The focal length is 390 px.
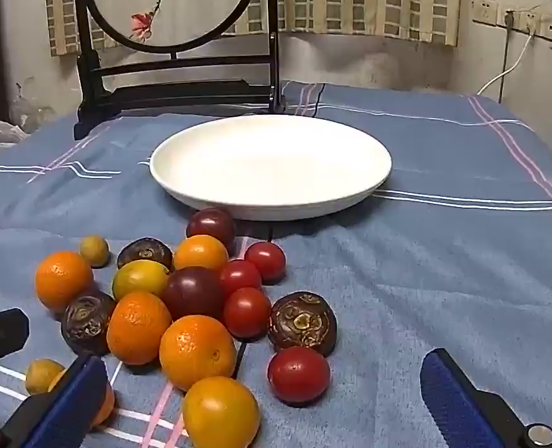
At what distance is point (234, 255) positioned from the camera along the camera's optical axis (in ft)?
1.000

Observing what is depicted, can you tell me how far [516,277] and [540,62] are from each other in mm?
1184

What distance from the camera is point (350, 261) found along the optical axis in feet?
0.950

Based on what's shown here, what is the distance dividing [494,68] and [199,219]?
3.974 feet

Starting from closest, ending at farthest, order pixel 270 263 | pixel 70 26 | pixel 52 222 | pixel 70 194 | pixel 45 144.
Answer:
pixel 270 263
pixel 52 222
pixel 70 194
pixel 45 144
pixel 70 26

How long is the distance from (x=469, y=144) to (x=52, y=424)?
1.911 ft

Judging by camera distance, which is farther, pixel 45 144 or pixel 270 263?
pixel 45 144

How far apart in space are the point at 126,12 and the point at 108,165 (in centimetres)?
28.7

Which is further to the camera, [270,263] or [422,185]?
[422,185]

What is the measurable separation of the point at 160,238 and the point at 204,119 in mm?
350

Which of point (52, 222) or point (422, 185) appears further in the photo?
point (422, 185)

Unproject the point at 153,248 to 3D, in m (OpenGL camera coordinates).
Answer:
(-0.093, -0.018, -0.286)

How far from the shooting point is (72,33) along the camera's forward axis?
1.201 metres

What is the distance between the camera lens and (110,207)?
1.222 feet

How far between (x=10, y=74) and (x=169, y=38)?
1.355 m

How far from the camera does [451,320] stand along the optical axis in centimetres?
23.4

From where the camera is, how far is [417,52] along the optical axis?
1116 millimetres

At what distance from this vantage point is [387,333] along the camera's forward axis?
0.727 ft

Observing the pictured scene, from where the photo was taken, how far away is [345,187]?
15.38 inches

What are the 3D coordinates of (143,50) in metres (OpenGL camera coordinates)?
(-0.218, 0.292, -0.576)

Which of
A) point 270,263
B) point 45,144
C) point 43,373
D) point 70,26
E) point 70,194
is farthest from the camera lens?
point 70,26

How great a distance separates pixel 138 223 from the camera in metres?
0.348

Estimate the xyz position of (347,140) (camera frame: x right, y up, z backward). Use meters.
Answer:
(0.087, 0.103, -0.463)
